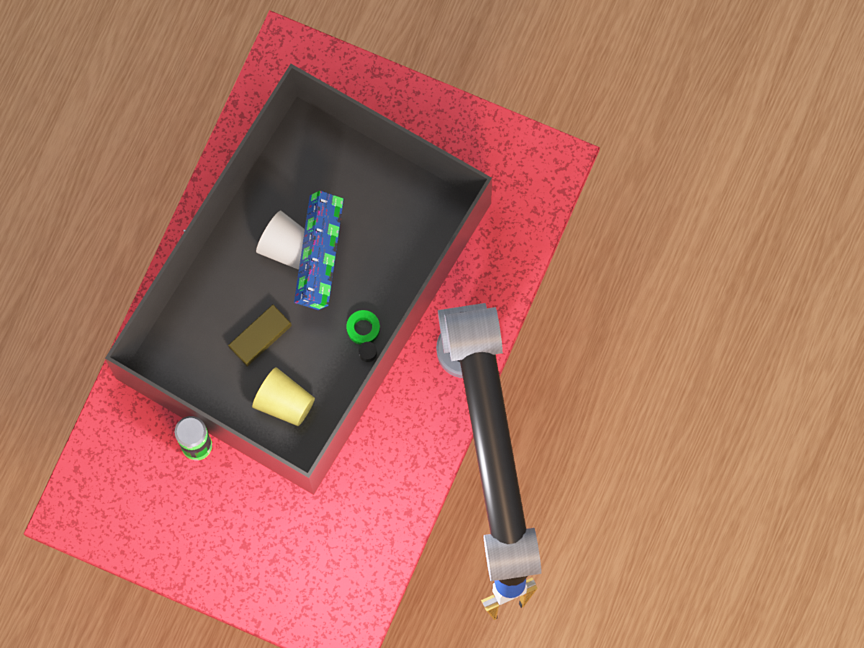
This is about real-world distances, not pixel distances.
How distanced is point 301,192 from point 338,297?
0.201 meters

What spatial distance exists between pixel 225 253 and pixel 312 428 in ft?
1.137

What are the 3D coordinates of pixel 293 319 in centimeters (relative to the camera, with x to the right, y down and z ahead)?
(-24.0, -0.8, 533.5)

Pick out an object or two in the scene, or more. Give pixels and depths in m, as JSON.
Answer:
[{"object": "block", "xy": [260, 335], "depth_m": 5.303}, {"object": "box", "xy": [319, 250], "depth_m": 5.249}]

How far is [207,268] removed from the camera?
5.356 meters

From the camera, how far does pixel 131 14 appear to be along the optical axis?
611.6 cm

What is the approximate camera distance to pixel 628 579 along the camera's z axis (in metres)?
5.857

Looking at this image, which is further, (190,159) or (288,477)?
(190,159)

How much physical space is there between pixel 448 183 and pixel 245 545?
0.726 meters

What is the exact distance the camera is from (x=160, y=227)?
6.018 meters

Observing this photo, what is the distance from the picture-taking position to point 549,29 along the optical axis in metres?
6.101

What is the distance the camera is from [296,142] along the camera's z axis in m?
5.406

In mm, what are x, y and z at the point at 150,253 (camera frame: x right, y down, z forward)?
(-549, -137, 6007)

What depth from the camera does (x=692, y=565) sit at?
5861 millimetres

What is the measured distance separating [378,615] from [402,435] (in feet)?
1.028

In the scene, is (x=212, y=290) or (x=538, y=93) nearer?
(x=212, y=290)

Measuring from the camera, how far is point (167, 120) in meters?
6.067
